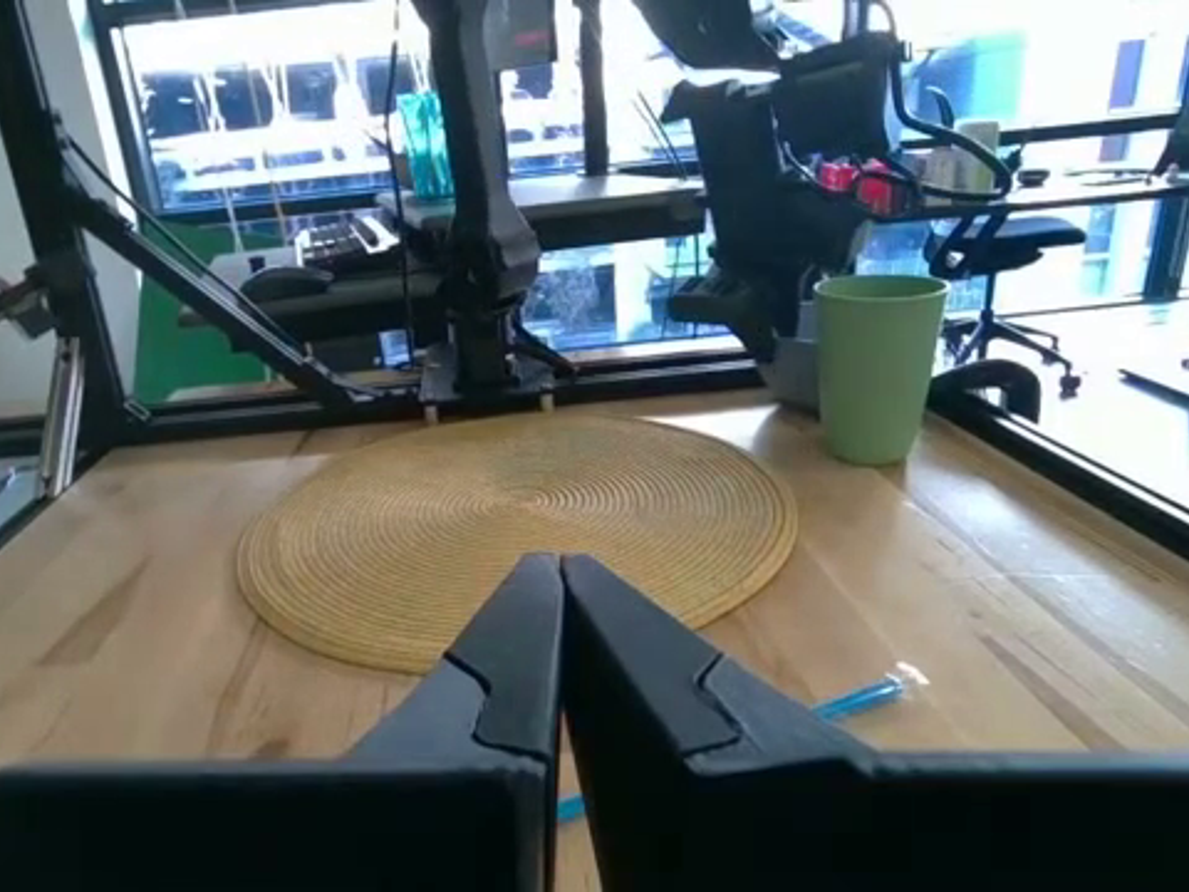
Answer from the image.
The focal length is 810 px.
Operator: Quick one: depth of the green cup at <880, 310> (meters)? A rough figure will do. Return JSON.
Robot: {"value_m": 0.52}
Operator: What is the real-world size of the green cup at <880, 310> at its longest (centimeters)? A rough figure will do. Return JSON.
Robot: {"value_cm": 14}
